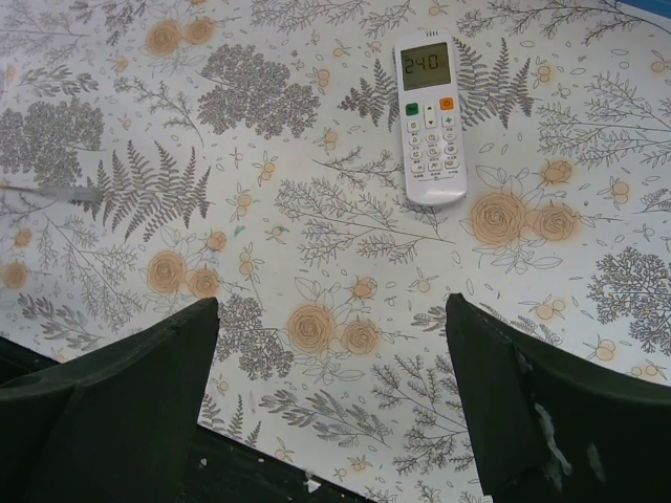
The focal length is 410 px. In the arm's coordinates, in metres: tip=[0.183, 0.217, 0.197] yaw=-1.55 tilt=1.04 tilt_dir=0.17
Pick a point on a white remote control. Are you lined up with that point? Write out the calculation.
White remote control: at (434, 161)
Going straight down, the gripper lands at: (391, 315)
Offset right in the image ~ 0.037 m
Offset up in the image ~ 0.115 m
Image right, in the arm's axes = (cos(yaw), sin(yaw)) = (cos(-1.55), sin(-1.55)) = (0.021, -1.000)
Image up, in the arm's axes = (-sin(yaw), cos(yaw)) = (1.000, 0.021)
Move = offset right * image right + offset up * image up = 0.037 * (0.021, -1.000) + 0.115 * (1.000, 0.021) = (0.116, -0.035) m
Target = tip + move = (0.183, 0.217) + (0.116, -0.035) = (0.299, 0.182) m
Length of the move = sqrt(0.116**2 + (-0.035)**2) = 0.121 m
Lined up (within 0.02 m)? 0.121 >= 0.02, so no
